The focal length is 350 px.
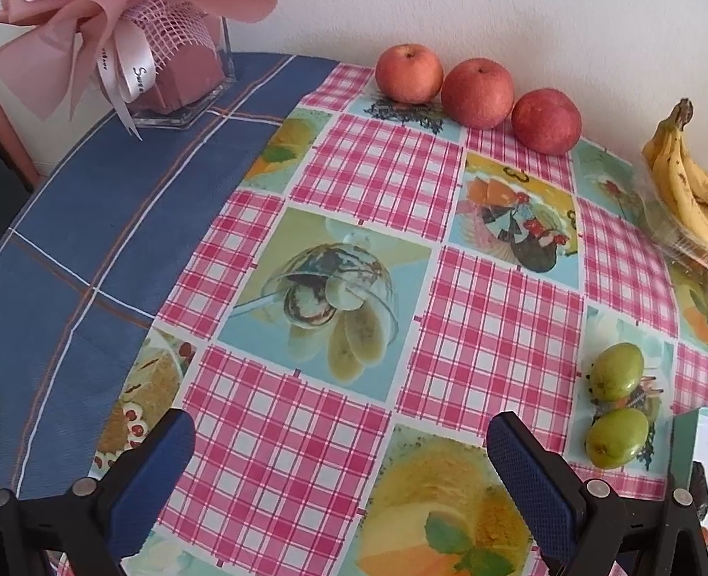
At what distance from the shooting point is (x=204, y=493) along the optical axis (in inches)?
6.53

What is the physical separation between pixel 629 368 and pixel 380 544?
0.631 ft

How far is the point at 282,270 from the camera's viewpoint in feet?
0.778

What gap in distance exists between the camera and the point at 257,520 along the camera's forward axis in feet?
0.529

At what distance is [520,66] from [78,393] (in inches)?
20.92

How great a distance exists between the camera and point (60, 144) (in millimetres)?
317

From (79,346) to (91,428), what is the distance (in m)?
0.066

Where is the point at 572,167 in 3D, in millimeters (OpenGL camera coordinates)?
(240, 135, -316)

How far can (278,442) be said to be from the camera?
0.605 feet

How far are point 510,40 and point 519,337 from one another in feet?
1.081

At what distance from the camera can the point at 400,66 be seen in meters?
0.302

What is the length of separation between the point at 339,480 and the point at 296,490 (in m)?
0.025

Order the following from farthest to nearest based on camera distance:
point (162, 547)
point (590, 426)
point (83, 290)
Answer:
1. point (83, 290)
2. point (590, 426)
3. point (162, 547)

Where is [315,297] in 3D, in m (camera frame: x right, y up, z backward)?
(-0.025, -0.006, -0.229)

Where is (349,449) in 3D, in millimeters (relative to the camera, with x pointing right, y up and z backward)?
(-2, -91, -185)

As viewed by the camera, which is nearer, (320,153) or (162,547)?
(162,547)

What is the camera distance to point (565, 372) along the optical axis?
210 mm

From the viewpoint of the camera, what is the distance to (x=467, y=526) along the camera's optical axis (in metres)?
0.163

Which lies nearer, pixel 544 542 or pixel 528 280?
pixel 544 542

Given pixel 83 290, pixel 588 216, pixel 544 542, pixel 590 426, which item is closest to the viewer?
pixel 544 542

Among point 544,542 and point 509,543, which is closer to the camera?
point 544,542

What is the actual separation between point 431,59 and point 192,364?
35.0cm

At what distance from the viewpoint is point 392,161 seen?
284 millimetres
